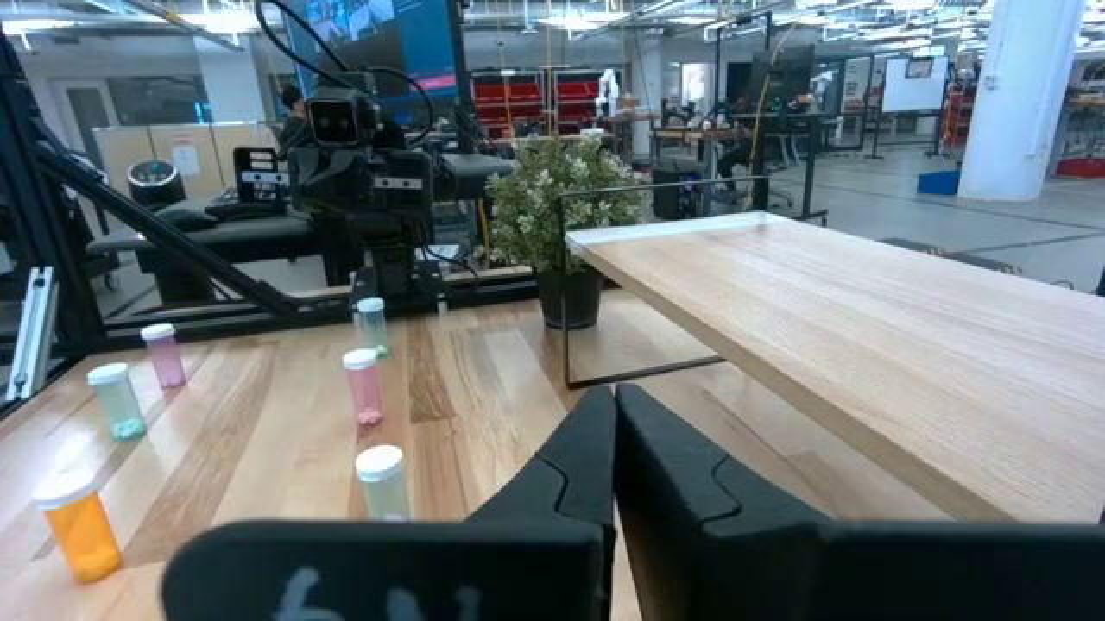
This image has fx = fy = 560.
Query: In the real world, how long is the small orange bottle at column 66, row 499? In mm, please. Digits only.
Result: 66
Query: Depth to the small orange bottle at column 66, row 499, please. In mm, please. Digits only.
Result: 315
